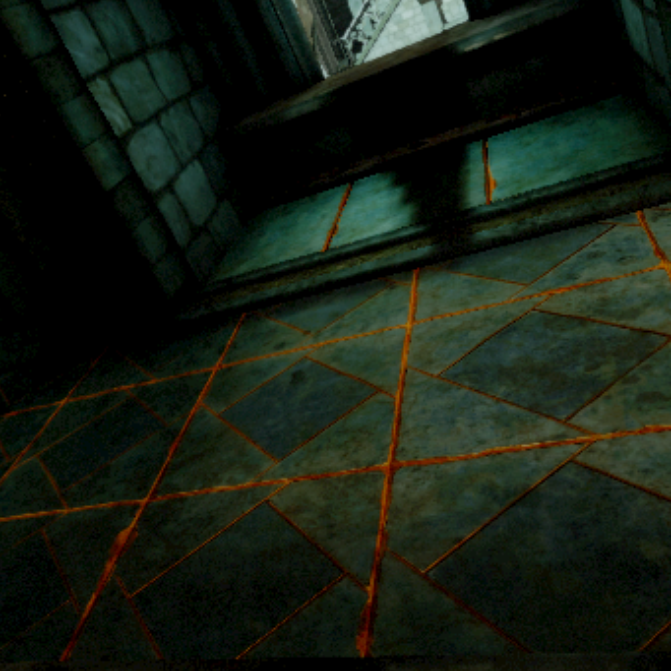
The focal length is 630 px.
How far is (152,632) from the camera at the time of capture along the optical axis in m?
2.23

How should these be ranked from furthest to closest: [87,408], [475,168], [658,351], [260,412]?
[475,168]
[87,408]
[260,412]
[658,351]

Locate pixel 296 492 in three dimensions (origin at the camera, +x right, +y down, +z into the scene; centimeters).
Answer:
(-15, 57, 247)

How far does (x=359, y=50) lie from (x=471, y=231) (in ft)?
95.0

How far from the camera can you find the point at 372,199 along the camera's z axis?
14.6 ft

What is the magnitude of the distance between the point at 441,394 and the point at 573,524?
2.49ft

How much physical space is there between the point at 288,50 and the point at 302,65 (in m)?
0.17

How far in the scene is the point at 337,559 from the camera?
2.16 metres

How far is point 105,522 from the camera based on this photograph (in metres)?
2.79

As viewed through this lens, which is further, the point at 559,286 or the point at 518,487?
the point at 559,286

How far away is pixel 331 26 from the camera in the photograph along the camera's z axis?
28080 millimetres

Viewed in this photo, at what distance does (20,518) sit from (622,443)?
2624 mm

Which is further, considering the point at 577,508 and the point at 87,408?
the point at 87,408

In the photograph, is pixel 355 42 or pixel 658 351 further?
pixel 355 42

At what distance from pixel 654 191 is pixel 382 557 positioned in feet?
7.19

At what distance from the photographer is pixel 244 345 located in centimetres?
355

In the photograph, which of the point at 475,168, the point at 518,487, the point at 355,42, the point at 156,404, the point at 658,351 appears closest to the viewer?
the point at 518,487

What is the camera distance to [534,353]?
2.56 metres

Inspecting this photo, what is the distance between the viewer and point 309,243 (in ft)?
14.0

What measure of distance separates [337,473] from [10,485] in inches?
75.9

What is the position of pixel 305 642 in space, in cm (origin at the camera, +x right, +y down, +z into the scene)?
(-9, 86, 198)

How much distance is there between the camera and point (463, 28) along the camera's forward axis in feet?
15.1

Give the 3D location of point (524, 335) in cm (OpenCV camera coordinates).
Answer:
(77, -2, 267)
